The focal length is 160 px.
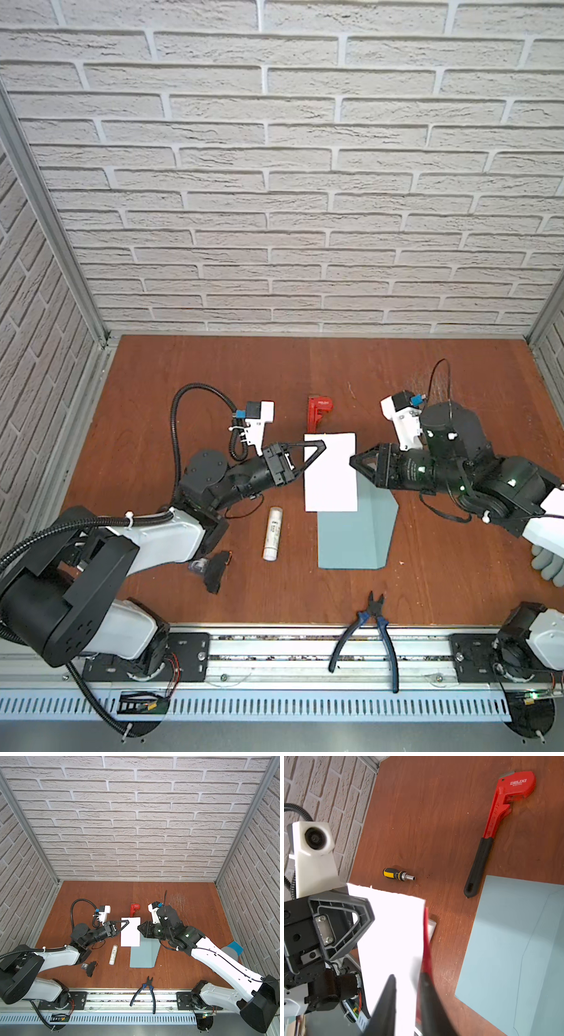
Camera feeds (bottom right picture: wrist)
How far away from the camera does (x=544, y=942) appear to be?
0.247m

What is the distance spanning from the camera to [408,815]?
18.66 inches

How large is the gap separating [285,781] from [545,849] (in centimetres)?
73.3

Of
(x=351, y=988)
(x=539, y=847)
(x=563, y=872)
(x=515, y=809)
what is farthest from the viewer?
(x=351, y=988)

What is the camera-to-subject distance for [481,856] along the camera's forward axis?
305 mm

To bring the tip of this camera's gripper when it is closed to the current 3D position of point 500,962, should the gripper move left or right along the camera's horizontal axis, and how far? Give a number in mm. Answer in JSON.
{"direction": "right", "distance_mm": 133}

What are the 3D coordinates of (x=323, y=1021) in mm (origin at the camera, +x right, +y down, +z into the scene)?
(-368, 430, 549)

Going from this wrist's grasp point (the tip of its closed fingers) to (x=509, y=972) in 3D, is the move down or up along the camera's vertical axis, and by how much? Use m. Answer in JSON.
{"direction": "down", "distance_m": 0.064}

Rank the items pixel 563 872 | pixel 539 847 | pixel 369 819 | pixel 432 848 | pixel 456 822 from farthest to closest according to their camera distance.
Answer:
1. pixel 369 819
2. pixel 432 848
3. pixel 456 822
4. pixel 539 847
5. pixel 563 872

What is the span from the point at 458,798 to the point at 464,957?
0.331 m

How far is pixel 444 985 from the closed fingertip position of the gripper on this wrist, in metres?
0.259

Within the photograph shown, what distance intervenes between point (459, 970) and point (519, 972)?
0.317 ft

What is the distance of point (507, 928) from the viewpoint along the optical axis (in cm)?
27.5

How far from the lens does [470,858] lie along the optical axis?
33.4 centimetres

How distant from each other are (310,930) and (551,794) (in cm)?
39.0

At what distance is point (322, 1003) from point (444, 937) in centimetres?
32.4

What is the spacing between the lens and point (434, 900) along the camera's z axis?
1.204 ft

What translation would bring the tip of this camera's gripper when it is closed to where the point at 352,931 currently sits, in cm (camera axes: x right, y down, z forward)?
(-5.1, -2.0, 3.6)

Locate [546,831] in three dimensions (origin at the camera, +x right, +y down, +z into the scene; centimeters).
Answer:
(19.1, -9.7, 26.9)

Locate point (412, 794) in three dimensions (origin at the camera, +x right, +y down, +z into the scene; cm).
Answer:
(-3.7, -29.6, 48.0)

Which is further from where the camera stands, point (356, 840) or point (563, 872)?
point (356, 840)

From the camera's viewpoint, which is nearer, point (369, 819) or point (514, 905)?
point (514, 905)

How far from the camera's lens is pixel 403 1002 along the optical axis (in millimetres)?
104

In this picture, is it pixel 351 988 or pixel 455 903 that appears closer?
pixel 455 903

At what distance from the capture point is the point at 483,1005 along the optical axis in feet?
0.907

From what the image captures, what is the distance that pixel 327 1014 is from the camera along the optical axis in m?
0.541

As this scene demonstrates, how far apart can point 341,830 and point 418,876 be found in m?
0.464
